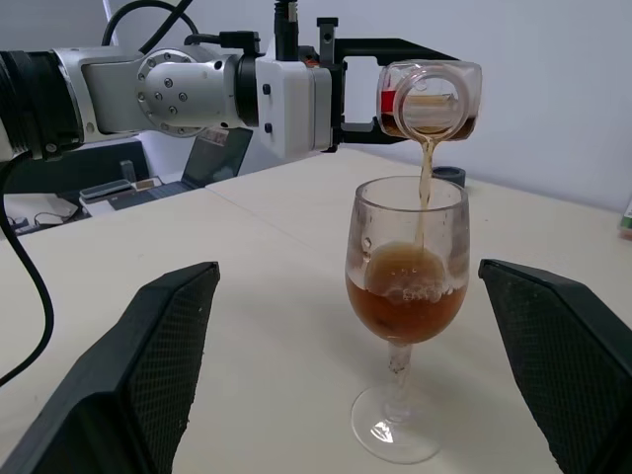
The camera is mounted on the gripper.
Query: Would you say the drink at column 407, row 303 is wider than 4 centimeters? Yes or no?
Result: Yes.
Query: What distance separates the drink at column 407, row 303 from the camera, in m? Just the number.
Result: 0.209
